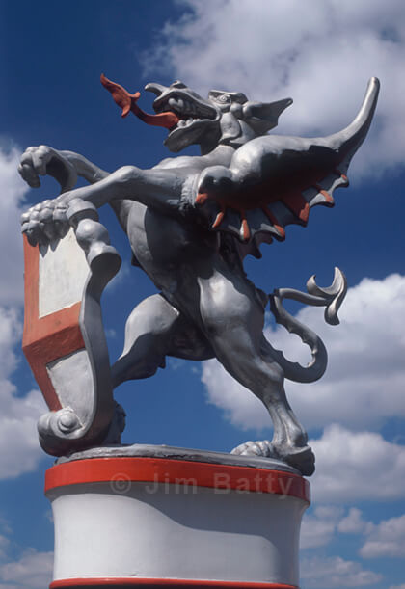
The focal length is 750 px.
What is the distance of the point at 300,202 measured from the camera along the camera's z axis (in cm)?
489

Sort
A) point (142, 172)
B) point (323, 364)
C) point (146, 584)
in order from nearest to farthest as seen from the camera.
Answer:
point (146, 584) → point (142, 172) → point (323, 364)

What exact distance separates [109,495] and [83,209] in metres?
1.52

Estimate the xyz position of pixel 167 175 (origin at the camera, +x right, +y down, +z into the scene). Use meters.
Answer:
(-0.21, -0.71, 4.46)

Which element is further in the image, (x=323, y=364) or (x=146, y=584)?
(x=323, y=364)

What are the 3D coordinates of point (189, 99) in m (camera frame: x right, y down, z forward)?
(-0.09, -1.32, 5.06)

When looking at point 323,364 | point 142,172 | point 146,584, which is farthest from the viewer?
point 323,364

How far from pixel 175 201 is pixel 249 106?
1.13 metres

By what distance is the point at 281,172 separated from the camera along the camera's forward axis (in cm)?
470

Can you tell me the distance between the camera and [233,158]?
4652mm

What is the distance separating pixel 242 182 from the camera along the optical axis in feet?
14.9

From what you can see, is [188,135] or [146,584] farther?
[188,135]

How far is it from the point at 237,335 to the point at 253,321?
0.16m

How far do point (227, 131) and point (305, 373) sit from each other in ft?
5.69

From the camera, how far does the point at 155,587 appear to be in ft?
12.2

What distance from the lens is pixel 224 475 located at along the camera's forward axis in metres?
4.01

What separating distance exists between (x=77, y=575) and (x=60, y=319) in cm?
135

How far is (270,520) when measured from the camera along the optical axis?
4.18 m

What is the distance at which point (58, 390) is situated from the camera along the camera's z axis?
13.7 ft

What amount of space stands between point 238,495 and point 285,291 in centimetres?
167

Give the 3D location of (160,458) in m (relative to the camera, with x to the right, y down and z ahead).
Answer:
(-0.22, 0.85, 3.89)

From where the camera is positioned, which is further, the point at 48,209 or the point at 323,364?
the point at 323,364

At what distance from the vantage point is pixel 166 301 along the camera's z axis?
488cm
